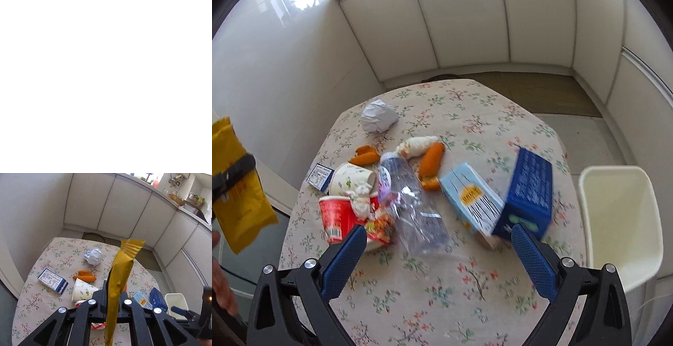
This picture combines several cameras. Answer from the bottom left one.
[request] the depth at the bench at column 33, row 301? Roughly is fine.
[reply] Approx. 221 mm.
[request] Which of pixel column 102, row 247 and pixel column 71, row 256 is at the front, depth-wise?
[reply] Pixel column 71, row 256.
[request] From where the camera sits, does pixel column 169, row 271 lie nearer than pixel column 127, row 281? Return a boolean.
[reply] False
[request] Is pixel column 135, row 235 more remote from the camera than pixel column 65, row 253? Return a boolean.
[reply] True
